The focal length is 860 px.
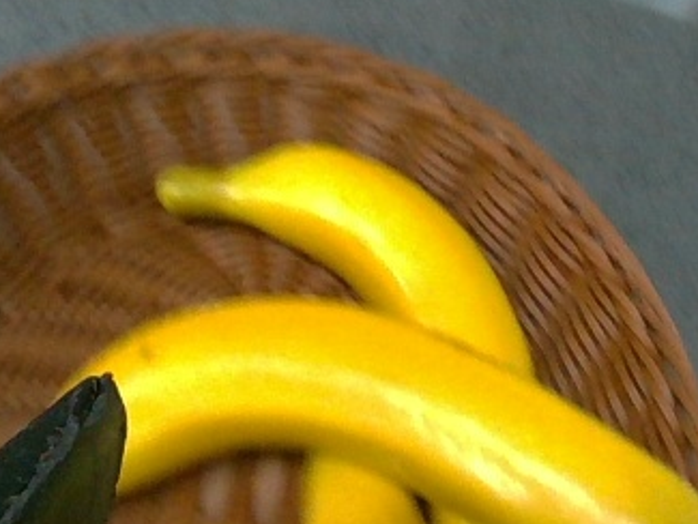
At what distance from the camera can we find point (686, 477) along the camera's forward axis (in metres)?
0.232

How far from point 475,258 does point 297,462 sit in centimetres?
8.5

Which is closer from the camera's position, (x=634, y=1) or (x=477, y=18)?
(x=477, y=18)

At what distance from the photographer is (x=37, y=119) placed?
0.264 m

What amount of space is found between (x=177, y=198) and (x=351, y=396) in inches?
4.03

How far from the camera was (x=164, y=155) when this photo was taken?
29.7 cm

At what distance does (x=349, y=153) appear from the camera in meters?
0.294

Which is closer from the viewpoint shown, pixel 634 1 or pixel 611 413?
pixel 611 413

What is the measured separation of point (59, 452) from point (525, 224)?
0.720ft

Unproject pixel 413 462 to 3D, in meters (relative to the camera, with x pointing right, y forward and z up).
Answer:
(0.016, 0.219, -0.050)

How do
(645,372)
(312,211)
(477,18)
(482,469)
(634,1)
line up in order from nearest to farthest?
(482,469) < (645,372) < (312,211) < (477,18) < (634,1)

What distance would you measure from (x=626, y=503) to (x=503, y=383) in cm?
4.2

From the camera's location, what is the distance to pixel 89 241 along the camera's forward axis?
0.293 meters

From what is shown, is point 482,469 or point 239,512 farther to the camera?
point 239,512

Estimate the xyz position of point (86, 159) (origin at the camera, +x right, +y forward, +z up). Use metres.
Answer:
(-0.087, 0.284, 0.034)

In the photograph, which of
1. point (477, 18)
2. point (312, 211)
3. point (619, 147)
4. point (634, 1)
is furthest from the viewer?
point (634, 1)

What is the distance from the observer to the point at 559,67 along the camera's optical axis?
41.8 centimetres

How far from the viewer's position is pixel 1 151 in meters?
0.261

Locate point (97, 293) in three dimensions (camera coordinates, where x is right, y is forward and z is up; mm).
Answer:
(-83, 286, -10)

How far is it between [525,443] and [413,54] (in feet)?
0.777

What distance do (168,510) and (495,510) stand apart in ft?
0.324

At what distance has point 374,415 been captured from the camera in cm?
22.2

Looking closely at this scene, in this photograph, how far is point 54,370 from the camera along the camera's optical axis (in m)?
0.269
